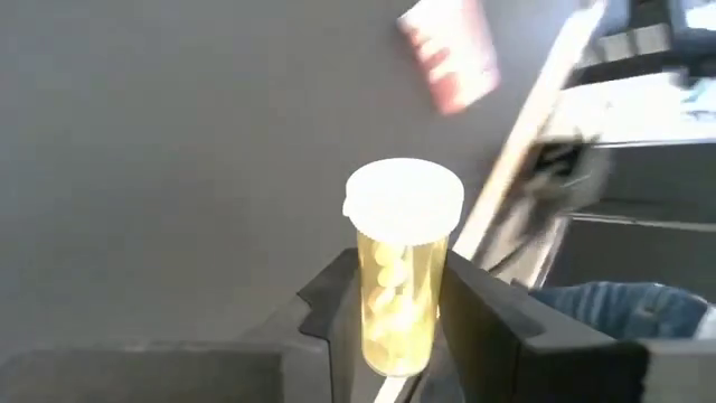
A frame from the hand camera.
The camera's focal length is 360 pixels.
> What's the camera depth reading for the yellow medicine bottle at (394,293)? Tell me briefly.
0.09 m, roughly.
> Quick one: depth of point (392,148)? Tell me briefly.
Roughly 0.20 m.
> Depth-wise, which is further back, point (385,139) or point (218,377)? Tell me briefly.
Point (385,139).
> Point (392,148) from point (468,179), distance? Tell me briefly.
I'd say 0.07 m.
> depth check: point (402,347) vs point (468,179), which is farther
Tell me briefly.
Point (468,179) is the more distant one.
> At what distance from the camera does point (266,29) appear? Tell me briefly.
Close to 0.15 m.
